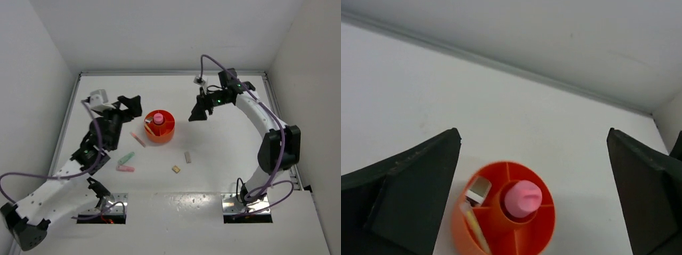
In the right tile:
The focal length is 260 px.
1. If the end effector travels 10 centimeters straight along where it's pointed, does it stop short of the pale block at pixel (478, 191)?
no
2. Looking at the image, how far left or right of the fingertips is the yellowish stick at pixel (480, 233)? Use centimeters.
left: 8.3 centimeters
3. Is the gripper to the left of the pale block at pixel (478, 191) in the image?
no
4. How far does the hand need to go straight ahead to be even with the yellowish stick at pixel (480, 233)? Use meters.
0.012 meters
